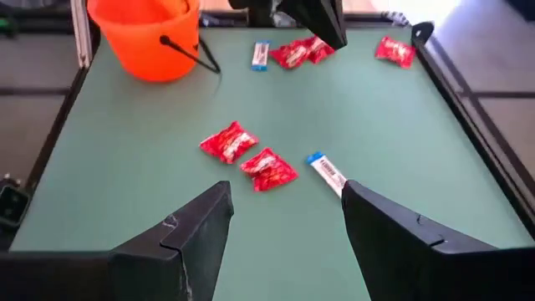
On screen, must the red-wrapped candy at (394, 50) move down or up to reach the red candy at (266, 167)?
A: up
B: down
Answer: B
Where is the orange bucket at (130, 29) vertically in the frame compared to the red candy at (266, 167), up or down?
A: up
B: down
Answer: A
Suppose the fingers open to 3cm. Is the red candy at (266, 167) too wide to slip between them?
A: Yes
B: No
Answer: A
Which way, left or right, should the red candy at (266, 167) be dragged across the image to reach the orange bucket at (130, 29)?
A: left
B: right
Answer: A
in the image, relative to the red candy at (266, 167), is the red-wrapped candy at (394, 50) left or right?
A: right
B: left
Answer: A
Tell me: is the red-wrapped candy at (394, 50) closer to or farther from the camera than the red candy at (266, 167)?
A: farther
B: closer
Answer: A
